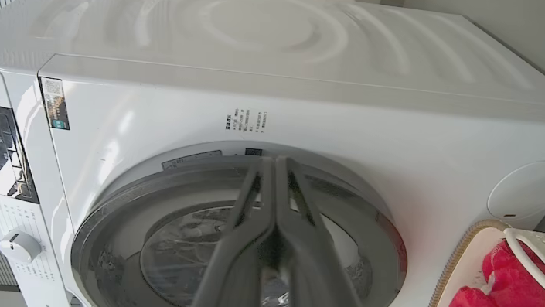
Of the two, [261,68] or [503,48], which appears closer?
[261,68]

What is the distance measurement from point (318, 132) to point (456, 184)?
210 millimetres

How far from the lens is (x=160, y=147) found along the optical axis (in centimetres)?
45.8

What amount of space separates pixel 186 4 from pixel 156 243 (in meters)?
0.40

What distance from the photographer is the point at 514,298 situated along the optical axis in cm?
49.2

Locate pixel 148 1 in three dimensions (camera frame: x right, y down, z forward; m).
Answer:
(-0.208, -0.253, 0.620)

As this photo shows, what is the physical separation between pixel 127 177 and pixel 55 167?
0.311 feet

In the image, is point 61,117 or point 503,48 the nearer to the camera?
point 61,117

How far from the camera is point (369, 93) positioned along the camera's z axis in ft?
1.50

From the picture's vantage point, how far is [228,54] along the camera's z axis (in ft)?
1.65

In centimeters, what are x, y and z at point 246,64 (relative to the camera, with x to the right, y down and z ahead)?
(-3.4, -11.4, 48.2)

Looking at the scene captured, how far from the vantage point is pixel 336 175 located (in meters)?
0.48

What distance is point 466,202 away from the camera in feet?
1.74

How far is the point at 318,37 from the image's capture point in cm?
59.1

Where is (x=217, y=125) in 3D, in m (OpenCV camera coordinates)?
(-0.064, -0.032, 0.440)

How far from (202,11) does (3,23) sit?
282mm

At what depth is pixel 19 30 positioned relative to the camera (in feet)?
1.56

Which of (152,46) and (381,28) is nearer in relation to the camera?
(152,46)

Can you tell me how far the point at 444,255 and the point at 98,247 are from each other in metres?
0.50

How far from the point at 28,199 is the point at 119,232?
135 mm

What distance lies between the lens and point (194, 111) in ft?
1.41
